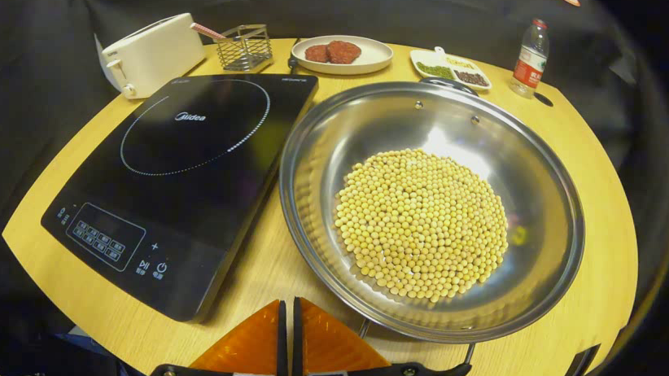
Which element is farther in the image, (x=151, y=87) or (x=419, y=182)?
(x=151, y=87)

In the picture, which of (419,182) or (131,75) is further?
(131,75)

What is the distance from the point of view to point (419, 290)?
0.643 feet

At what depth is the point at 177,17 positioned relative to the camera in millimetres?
376

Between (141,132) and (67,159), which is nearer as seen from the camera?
(141,132)

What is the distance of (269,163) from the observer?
0.798 feet

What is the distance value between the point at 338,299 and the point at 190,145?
0.24 metres

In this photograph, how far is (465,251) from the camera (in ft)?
0.72

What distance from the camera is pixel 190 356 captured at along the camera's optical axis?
160 millimetres

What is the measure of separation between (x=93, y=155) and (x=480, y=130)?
501 millimetres

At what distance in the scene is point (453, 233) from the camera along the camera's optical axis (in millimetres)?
230

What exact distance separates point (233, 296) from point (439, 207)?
0.720 ft

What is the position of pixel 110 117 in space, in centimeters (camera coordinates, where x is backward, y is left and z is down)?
(-38.1, 46.0, -17.9)

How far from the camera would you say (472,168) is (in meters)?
0.28

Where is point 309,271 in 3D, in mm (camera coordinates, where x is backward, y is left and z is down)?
(-229, 21, 87)

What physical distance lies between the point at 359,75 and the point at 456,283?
41.9cm

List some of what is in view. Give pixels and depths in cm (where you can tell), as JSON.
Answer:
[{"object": "induction cooktop", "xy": [185, 182], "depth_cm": 22.0}, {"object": "toaster", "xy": [152, 54], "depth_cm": 35.3}, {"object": "table", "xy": [592, 239]}, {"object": "divided dish", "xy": [451, 68], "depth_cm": 46.6}, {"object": "plate", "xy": [376, 56]}, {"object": "pot", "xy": [431, 211], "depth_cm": 24.5}]

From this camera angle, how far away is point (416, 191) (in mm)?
260
